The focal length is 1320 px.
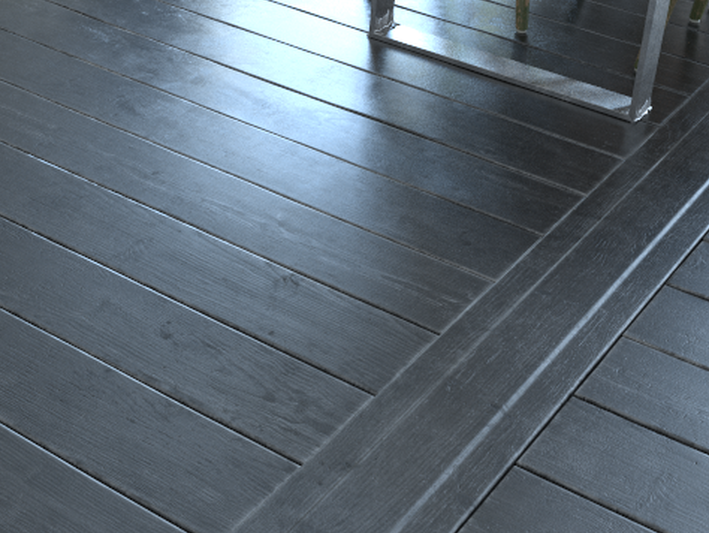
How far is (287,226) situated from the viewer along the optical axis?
84.6 inches

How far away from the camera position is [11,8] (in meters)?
2.80

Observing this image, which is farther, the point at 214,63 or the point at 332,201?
the point at 214,63

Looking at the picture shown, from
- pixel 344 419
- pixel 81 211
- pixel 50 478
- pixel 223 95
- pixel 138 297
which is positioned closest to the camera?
pixel 50 478

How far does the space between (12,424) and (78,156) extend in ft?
2.32

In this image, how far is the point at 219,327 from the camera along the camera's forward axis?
1.91 meters

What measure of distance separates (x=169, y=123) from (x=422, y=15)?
0.78 meters

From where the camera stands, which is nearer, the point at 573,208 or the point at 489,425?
the point at 489,425

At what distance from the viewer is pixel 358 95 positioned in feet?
8.46

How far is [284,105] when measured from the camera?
2.52m

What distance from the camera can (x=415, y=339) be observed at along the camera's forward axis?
1.92 m

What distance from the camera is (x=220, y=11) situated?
2.88 m

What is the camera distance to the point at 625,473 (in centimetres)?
172

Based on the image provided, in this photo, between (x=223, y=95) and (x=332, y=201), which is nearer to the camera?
(x=332, y=201)

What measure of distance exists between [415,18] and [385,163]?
2.25ft

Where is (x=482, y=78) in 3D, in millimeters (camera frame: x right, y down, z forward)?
(263, -385, 2689)

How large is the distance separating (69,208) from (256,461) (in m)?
0.66

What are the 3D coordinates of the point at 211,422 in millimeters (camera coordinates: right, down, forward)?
(-186, 200, 1737)

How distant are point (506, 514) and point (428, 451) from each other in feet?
0.43

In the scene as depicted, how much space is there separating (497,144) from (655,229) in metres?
0.37

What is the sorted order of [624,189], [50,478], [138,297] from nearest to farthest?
[50,478] → [138,297] → [624,189]

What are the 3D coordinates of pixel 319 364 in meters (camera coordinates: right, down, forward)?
(-0.05, 0.13, 1.85)

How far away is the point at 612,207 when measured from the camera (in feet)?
7.48
